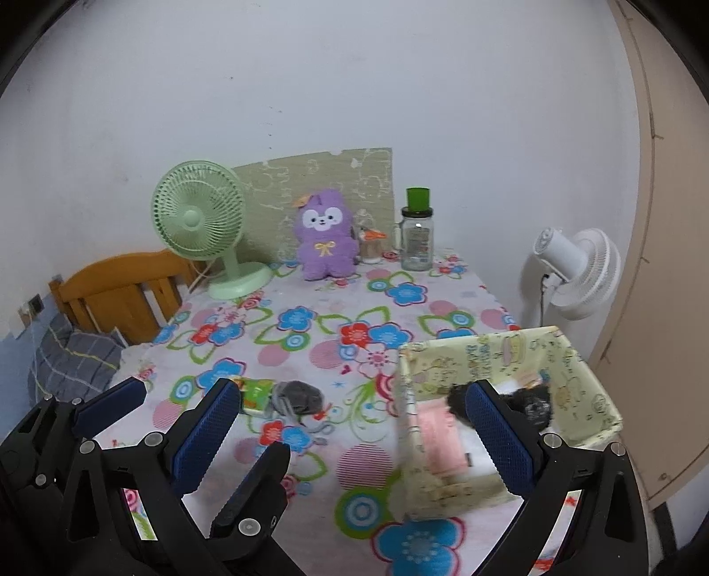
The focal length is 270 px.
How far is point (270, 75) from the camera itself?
0.473m

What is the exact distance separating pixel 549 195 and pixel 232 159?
0.925 metres

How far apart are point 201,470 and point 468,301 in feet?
1.660

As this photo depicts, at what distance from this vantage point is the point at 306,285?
0.604 m

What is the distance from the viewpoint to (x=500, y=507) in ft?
0.585

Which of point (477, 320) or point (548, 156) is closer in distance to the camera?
point (477, 320)

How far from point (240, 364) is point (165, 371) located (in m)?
0.153

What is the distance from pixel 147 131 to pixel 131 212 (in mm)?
261

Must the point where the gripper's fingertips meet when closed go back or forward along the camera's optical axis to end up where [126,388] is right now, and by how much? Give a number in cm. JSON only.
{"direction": "back", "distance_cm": 1.9}

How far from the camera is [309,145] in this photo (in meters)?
0.584

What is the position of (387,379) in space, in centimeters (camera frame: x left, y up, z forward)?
(-4.7, -10.0, 35.1)

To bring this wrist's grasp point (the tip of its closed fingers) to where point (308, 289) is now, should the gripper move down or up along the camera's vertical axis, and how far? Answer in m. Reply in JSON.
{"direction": "up", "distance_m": 0.068}

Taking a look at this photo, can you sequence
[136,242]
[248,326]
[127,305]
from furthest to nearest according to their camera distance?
[127,305], [136,242], [248,326]

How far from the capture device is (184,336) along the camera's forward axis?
470mm

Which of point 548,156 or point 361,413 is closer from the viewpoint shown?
point 361,413

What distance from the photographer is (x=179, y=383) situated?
0.361 m

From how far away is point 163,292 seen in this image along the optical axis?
73.3 cm

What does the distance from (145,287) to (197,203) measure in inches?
21.21

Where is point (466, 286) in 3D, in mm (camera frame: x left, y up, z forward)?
(-239, 37, 539)

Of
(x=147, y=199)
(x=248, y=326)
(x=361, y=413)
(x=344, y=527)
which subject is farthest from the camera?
(x=147, y=199)

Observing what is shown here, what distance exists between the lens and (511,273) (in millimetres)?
778

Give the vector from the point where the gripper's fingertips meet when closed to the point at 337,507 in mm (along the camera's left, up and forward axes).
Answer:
(15, -159, 79)

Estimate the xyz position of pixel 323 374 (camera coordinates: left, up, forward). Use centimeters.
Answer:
(4.0, -9.7, 36.8)

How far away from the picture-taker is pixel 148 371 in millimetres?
380

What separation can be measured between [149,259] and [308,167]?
1.838ft

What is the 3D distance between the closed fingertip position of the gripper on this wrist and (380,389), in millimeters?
223
